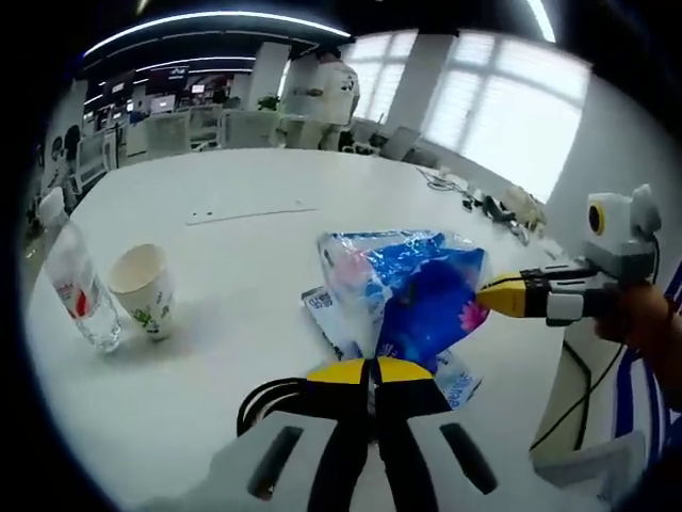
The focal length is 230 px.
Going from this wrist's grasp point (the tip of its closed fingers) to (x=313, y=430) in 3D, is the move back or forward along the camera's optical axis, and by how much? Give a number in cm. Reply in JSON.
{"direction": "back", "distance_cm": 7.3}

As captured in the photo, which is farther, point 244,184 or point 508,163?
point 508,163

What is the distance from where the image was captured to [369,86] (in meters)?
2.935

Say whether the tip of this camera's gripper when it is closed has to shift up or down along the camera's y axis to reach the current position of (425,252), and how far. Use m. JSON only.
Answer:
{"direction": "up", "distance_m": 0.059}

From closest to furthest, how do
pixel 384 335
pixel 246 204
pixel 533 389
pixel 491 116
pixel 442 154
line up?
pixel 384 335, pixel 533 389, pixel 246 204, pixel 491 116, pixel 442 154

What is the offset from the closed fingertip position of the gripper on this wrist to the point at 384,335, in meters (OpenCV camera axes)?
(0.015, -0.006, 0.010)

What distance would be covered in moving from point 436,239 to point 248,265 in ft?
0.810

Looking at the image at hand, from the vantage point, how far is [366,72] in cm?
287.9

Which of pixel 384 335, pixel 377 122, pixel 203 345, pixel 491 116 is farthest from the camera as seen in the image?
pixel 377 122

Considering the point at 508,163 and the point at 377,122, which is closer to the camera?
the point at 508,163

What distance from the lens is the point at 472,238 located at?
0.619 metres

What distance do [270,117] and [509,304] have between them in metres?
2.013

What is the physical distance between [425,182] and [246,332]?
1.028 meters

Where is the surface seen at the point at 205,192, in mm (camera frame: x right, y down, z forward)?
(-370, -164, 411)

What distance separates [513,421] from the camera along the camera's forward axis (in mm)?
189

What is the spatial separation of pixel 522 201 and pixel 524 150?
3.178ft

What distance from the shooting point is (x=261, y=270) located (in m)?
0.290

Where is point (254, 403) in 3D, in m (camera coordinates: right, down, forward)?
(-0.094, 0.121, 0.149)

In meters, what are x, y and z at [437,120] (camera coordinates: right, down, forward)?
(0.880, -1.711, 2.210)

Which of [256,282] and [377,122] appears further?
[377,122]

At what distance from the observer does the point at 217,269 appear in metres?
0.264

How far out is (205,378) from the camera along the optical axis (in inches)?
6.07

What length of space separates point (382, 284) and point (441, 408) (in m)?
0.087

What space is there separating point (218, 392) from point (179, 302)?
125 mm

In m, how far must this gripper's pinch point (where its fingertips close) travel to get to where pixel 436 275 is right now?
0.081

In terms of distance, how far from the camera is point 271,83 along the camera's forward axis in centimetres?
385.4

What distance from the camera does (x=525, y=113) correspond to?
1401 millimetres
